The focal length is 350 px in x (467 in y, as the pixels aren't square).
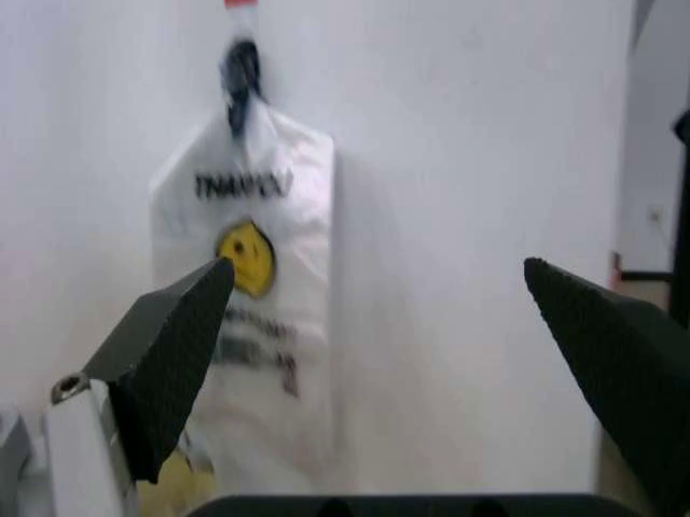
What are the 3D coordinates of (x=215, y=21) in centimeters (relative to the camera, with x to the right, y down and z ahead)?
(-18.3, -26.1, 50.9)

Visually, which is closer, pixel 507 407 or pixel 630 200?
pixel 507 407

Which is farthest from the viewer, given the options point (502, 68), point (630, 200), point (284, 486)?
point (630, 200)

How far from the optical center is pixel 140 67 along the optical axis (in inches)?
20.95

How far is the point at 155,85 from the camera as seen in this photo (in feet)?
1.745

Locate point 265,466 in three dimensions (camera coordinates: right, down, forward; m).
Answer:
(-0.123, 0.257, 0.573)

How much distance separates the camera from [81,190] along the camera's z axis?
569mm

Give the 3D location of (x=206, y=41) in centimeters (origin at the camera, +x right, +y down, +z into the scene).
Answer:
(-19.8, -24.1, 51.4)

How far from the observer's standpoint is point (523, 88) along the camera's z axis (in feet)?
1.518

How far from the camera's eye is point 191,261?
53.6cm

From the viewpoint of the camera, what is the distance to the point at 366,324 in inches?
20.64

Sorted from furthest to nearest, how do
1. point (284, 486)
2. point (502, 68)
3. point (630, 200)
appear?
point (630, 200)
point (284, 486)
point (502, 68)

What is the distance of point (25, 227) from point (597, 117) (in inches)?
35.17

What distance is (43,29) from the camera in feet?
1.800

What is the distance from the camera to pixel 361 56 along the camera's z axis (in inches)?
19.14

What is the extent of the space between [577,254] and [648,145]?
1.978m

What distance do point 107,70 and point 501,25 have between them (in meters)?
0.583

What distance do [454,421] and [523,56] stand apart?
39.5 cm

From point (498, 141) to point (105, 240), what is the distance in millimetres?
619

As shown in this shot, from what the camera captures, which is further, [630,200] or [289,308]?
[630,200]

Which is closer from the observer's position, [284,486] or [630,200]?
[284,486]

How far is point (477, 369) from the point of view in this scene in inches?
20.01

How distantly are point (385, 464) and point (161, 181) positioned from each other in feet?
1.543
